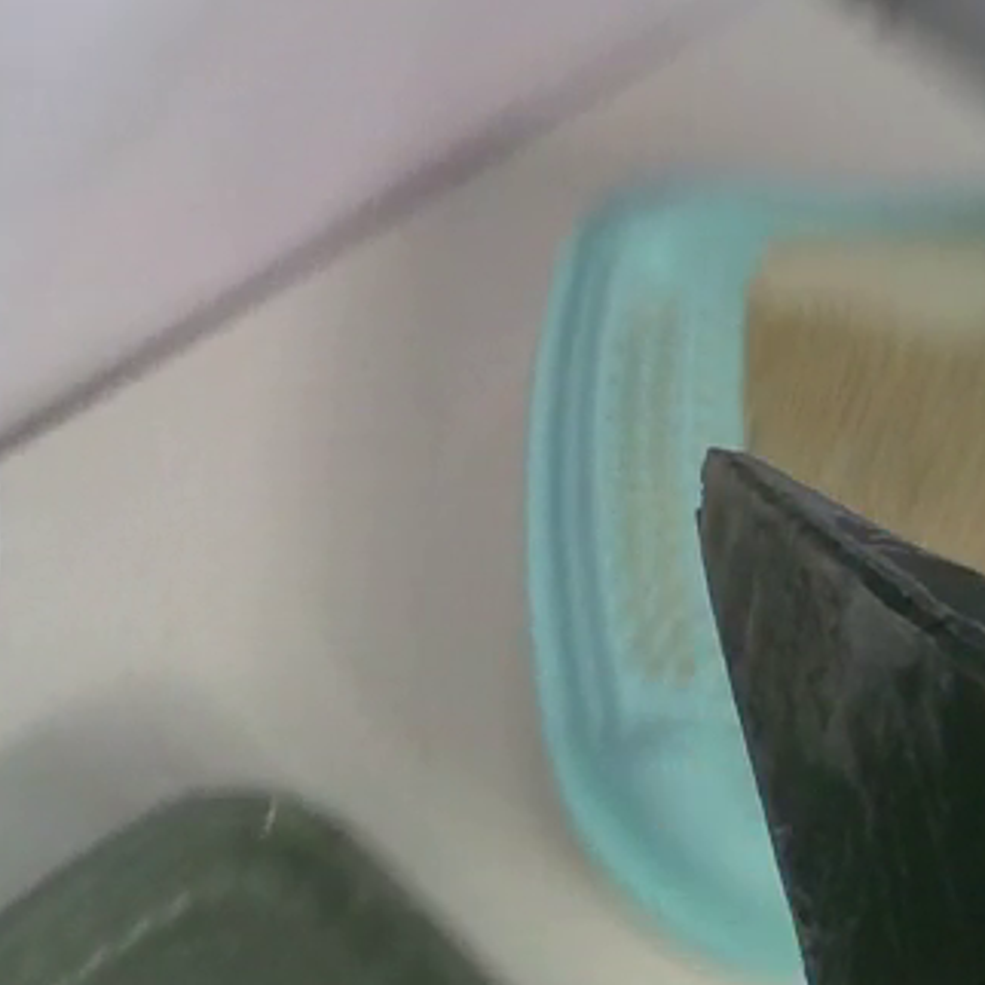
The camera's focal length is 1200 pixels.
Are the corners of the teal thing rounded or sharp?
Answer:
Rounded
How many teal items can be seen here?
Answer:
Just one
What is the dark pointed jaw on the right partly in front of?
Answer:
It is partly in front of the teal item with the tan area.
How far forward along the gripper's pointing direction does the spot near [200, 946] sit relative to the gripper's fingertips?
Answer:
2.2 centimetres.
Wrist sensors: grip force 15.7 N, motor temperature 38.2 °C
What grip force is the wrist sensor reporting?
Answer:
15.7 N
